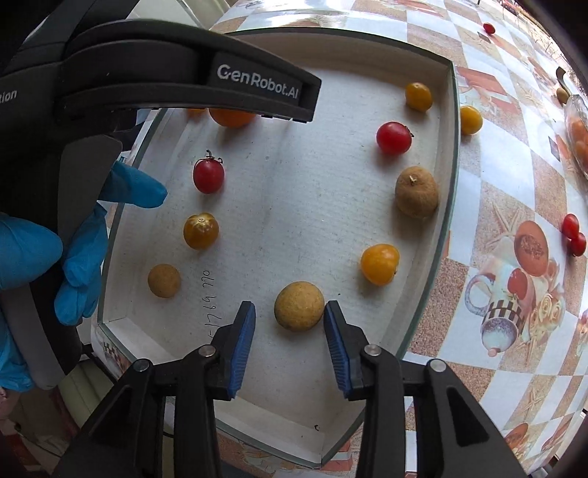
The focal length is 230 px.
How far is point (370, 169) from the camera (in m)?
0.126
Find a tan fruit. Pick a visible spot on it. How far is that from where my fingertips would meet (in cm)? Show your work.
Where the fingertips would meet: pixel (290, 313), depth ≈ 12.9 cm
Tan fruit: pixel (298, 305), depth ≈ 11.4 cm
Ahead = object depth - fingertip depth = 11.4 - 12.9 = -1.5 cm
Right of the fingertips ≈ 0.4 cm
Down from the fingertips ≈ -0.9 cm
Total distance = sqrt(ahead^2 + right^2 + down^2) = sqrt((-1.5)^2 + 0.4^2 + (-0.9)^2) = 1.8 cm
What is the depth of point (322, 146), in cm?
13.3
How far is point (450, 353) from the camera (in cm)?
10.9
